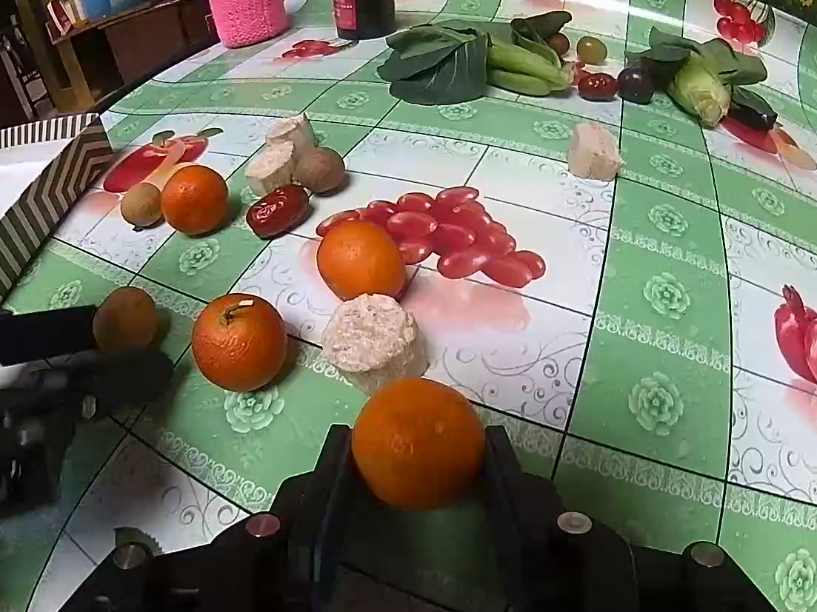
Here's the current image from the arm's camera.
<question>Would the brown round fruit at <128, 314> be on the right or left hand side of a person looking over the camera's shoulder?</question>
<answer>Left.</answer>
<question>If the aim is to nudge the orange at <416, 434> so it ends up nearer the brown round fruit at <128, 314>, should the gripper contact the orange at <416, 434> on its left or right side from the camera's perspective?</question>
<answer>Right.</answer>
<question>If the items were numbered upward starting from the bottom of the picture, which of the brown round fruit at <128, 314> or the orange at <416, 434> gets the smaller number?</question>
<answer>The orange.</answer>
